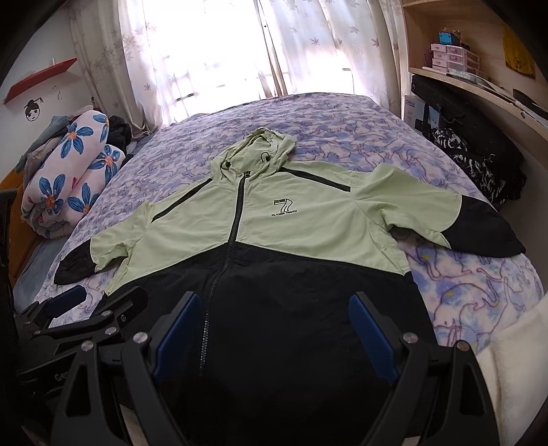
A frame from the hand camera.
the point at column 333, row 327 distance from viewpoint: 224 mm.
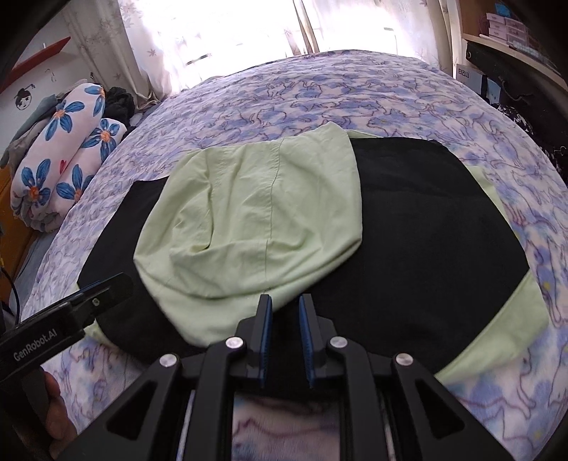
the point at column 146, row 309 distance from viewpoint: 176 mm.
